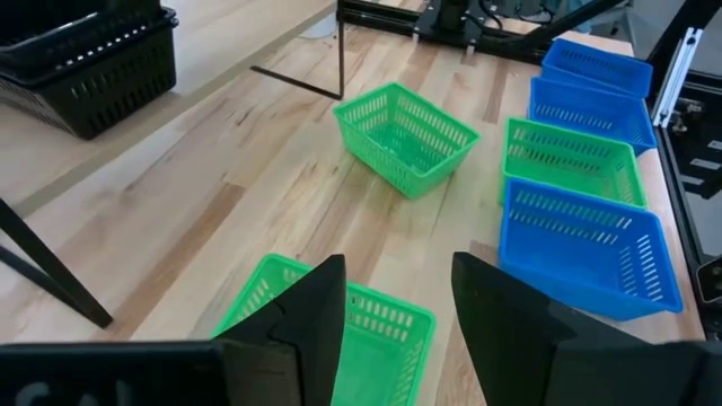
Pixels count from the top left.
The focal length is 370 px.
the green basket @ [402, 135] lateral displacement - 41 millimetres to the right.
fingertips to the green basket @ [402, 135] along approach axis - 425 millimetres.
